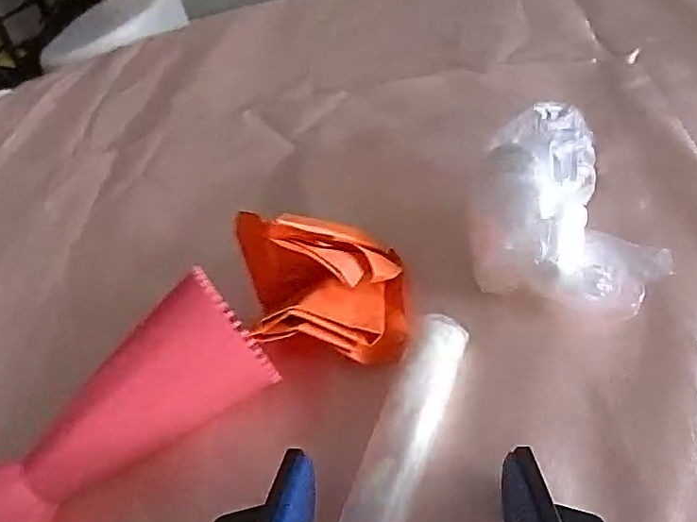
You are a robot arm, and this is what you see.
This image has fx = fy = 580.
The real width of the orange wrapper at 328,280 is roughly 3.0 centimetres.
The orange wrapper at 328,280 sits 14.6 centimetres from the camera.
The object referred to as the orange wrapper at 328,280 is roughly 4.3 centimetres long.
